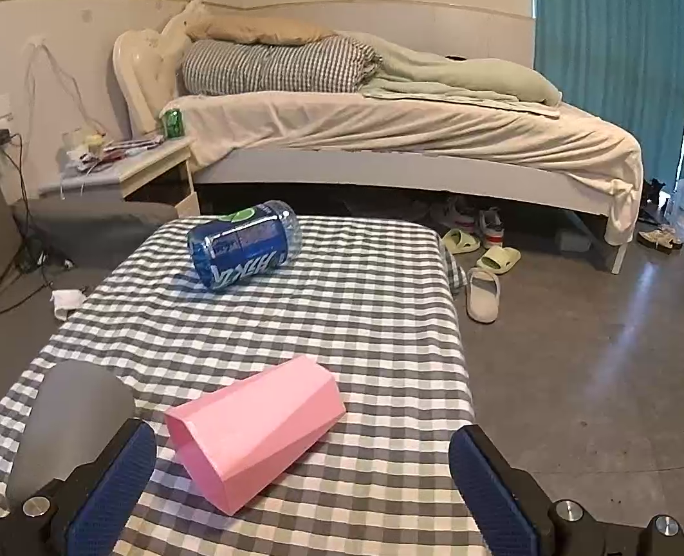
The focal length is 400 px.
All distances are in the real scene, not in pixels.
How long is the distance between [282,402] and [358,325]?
0.15 m

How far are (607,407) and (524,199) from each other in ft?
2.62

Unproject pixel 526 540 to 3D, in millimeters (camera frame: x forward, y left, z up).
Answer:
(64, -41, -54)

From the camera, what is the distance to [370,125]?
53.14 inches

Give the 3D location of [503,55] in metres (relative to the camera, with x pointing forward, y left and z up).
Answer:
(2.321, -1.164, 1.588)

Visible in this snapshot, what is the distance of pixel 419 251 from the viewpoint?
471 millimetres

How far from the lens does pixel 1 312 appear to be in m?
0.68

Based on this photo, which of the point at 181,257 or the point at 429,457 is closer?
the point at 429,457

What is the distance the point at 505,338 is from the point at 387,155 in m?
0.74

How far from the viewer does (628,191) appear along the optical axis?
3.986ft

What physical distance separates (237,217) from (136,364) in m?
0.18

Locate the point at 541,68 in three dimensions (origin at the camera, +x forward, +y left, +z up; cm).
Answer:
(232.7, -146.8, 153.9)

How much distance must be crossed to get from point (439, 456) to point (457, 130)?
1.28 meters

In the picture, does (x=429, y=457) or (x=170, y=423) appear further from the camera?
(x=429, y=457)

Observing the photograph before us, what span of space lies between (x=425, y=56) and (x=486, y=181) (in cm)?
88.6

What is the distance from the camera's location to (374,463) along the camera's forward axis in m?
0.23

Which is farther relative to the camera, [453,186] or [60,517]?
[453,186]

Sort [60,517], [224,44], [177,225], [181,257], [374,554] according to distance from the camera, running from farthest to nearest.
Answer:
1. [224,44]
2. [177,225]
3. [181,257]
4. [374,554]
5. [60,517]

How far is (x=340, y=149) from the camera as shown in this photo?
4.556 ft

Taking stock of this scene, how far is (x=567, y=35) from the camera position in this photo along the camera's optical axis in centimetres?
214.5

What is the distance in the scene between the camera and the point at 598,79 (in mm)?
2249

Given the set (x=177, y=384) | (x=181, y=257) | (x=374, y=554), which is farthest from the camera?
(x=181, y=257)

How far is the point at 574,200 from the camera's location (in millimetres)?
1309
